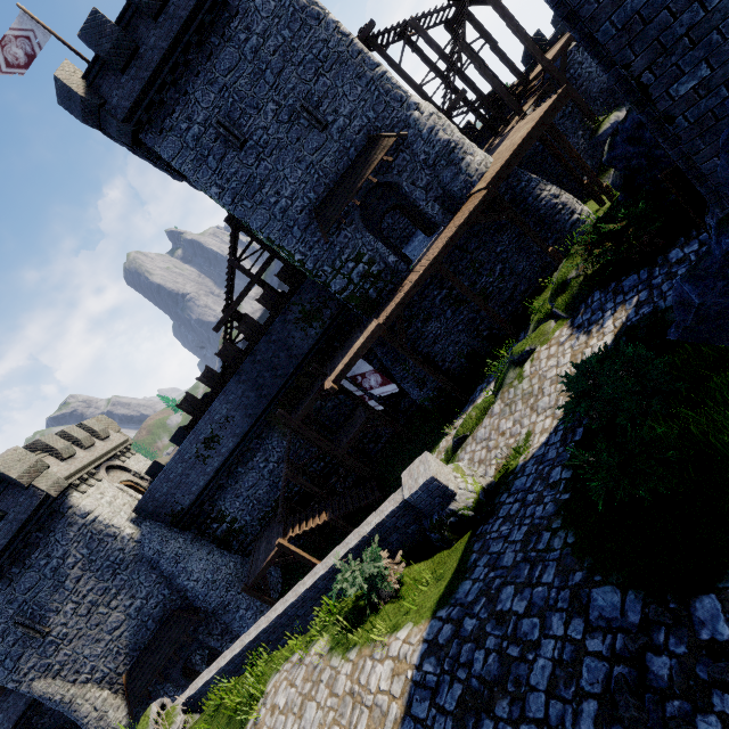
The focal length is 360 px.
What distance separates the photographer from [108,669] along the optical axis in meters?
20.5

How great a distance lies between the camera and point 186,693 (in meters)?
12.9

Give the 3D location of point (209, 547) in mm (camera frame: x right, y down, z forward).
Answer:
(-9538, 11215, 22359)

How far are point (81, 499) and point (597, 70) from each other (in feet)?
126

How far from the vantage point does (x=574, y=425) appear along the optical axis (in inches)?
335

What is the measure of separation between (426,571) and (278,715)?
443 centimetres

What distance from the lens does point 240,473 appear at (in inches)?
908

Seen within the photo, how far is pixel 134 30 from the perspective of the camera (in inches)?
612

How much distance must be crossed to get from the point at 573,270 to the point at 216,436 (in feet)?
65.8

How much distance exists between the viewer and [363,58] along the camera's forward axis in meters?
17.0

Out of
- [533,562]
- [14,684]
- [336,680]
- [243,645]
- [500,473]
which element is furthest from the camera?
[14,684]

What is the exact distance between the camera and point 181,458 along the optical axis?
860 inches

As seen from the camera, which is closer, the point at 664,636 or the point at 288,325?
the point at 664,636

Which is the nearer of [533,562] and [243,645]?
[533,562]

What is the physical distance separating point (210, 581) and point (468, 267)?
22.9m

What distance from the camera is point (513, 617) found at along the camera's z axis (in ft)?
17.9

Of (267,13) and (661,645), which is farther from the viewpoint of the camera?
(267,13)

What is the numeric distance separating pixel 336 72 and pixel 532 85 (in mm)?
12145

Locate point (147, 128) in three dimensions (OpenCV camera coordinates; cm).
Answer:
(-1003, -1092, 1684)

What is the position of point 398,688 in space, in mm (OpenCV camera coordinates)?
(539, 5199, 5848)

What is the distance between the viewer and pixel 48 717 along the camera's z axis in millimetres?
22641

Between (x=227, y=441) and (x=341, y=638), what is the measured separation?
1620 cm

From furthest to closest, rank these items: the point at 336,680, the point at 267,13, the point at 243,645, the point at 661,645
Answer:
the point at 267,13 → the point at 243,645 → the point at 336,680 → the point at 661,645
